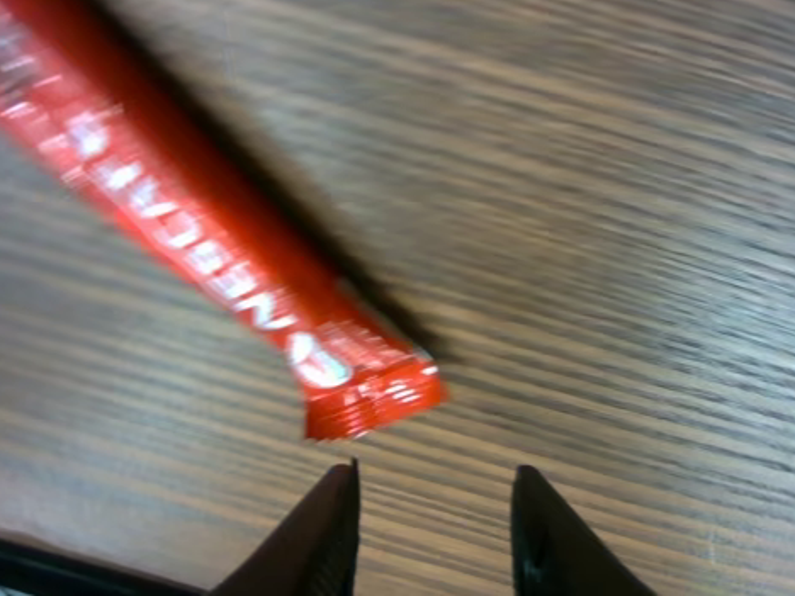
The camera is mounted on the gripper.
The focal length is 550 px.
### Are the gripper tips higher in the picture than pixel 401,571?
Yes.

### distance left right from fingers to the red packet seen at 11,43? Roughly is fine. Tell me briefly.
From here, 6 cm left.

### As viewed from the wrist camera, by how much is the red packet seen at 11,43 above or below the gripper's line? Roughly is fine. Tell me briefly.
Roughly 7 cm up.

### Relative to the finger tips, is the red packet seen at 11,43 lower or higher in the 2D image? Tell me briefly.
In the 2D image, the red packet seen at 11,43 appears higher than the finger tips.

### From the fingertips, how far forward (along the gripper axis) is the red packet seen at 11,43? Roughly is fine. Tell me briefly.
The red packet seen at 11,43: 1 cm.

